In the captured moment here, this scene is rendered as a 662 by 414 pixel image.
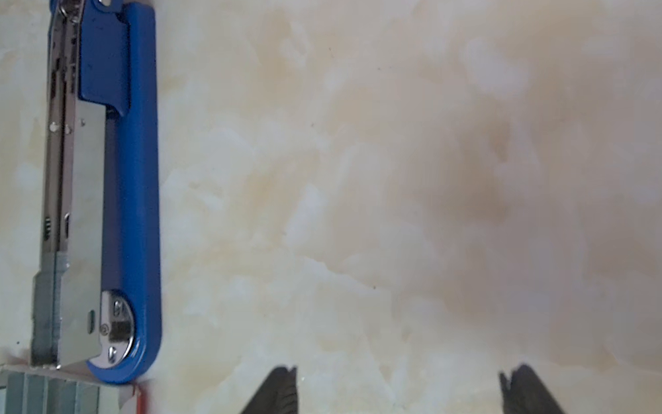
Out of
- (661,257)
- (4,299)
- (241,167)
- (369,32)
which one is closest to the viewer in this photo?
(661,257)

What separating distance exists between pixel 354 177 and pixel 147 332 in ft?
0.349

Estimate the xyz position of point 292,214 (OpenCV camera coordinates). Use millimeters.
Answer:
(-14, 2, 181)

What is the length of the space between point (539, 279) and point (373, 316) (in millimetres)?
59

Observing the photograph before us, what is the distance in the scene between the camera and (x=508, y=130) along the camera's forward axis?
0.472 ft

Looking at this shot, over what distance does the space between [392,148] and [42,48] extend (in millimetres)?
198

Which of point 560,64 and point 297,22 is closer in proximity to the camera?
point 560,64

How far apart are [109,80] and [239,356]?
0.394 feet

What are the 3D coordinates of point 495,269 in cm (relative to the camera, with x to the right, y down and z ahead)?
(5.6, 1.9, 14.7)

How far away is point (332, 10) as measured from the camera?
0.566ft

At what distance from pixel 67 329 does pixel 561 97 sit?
0.195m

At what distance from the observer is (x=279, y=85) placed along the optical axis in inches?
7.23

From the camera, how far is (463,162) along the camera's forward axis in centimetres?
15.1

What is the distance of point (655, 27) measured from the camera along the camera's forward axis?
12.3 cm

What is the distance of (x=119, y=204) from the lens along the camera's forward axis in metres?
0.209

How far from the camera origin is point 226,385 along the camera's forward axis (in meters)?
0.195

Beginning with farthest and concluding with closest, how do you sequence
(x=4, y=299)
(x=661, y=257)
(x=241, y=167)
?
(x=4, y=299) → (x=241, y=167) → (x=661, y=257)

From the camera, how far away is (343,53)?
0.171 m

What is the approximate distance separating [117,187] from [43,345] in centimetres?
6.0

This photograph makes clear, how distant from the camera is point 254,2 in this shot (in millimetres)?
189

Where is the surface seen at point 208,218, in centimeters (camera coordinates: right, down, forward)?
(-5.0, 0.3, 20.0)

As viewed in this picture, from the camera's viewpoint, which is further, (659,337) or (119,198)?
(119,198)

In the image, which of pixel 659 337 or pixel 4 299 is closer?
pixel 659 337
